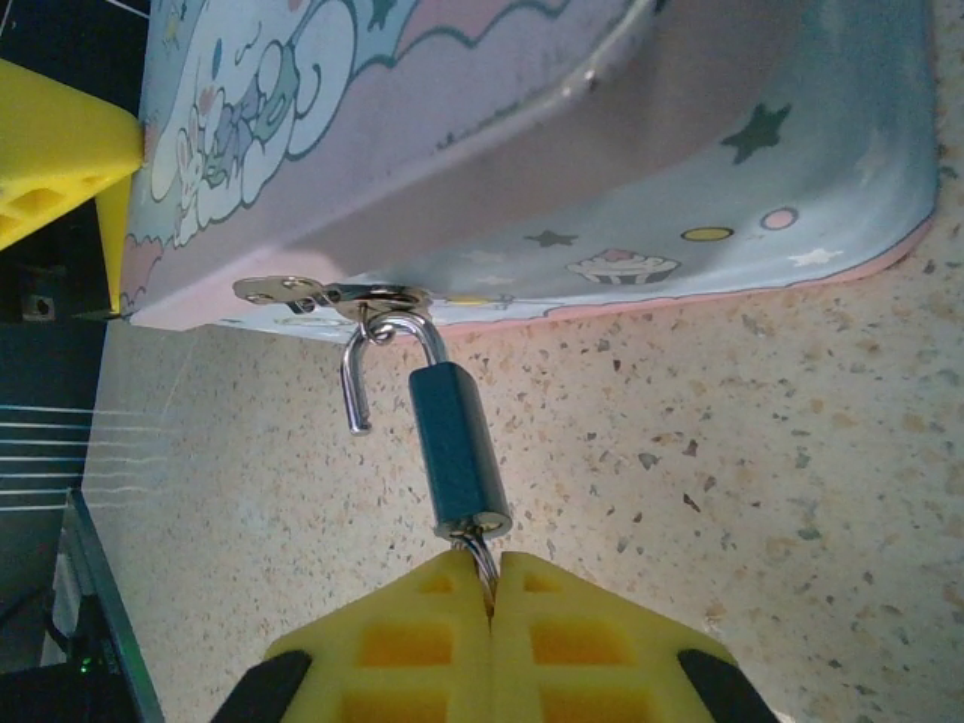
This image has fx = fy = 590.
In the direction the gripper is pointing, how far off is the padlock at pixel [457, 449]? Answer in cm. Answer in JSON.
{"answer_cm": 0.9}

Along the line the hand is pointing, how far ahead of the fingertips does the hasp at pixel [324, 291] lie? Answer in cm. Answer in JSON.
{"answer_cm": 2.9}

left or right for the hasp at pixel [324, 291]
Answer in JSON.
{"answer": "left"}

What's the distance from my viewpoint to the key at pixel [482, 555]? Answer in cm. Answer in JSON.
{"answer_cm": 8.8}

